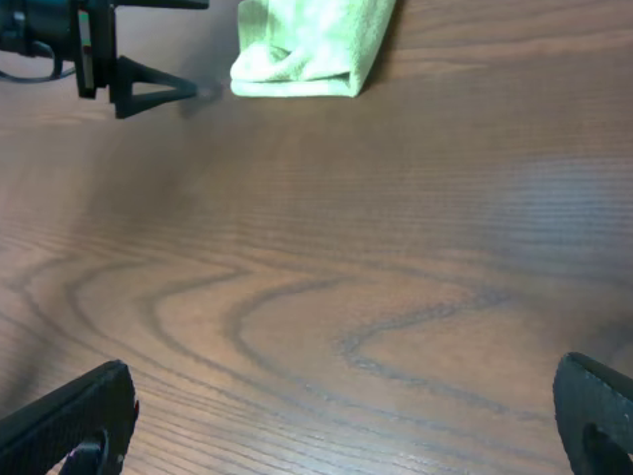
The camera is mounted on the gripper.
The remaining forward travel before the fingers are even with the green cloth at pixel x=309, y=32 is 14 in.
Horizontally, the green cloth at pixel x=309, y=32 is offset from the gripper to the left.
